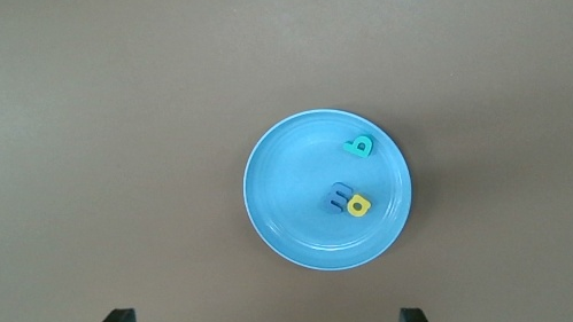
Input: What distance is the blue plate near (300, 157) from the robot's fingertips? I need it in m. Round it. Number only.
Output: 0.38
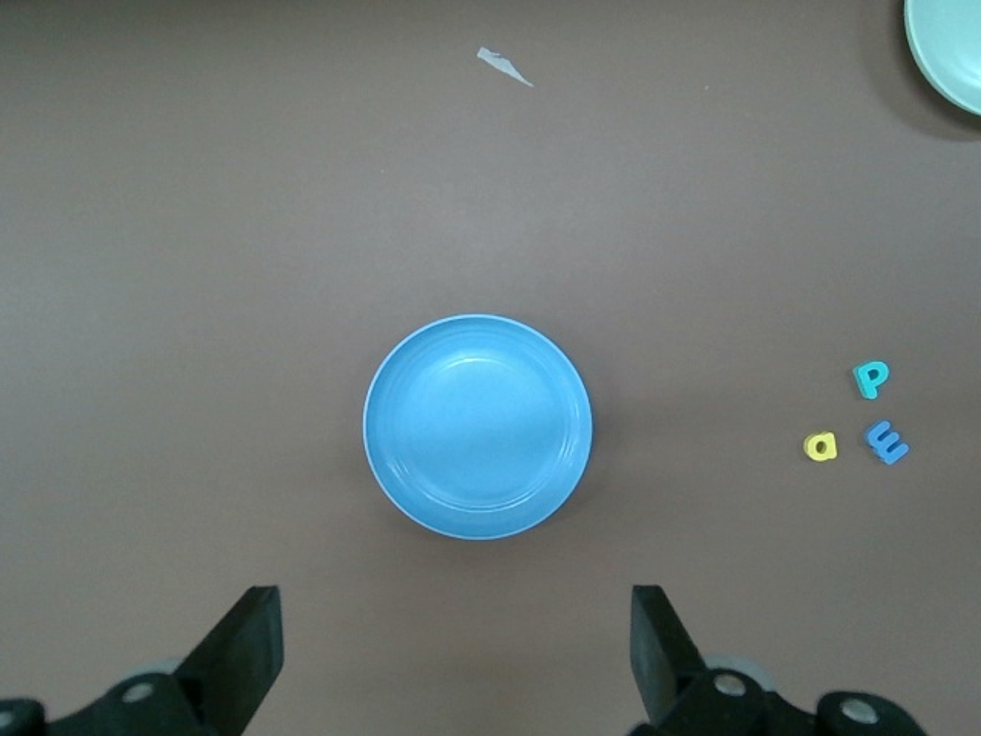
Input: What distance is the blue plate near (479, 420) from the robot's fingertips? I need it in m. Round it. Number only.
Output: 0.37
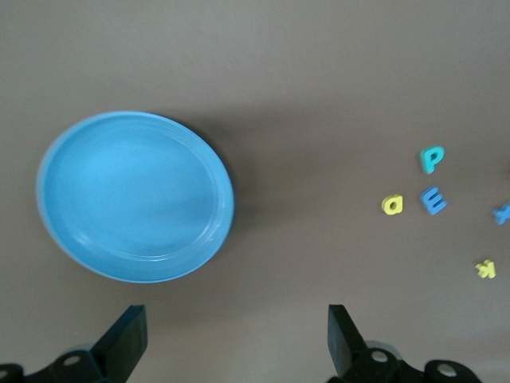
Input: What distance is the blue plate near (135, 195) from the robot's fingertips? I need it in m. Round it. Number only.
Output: 0.23
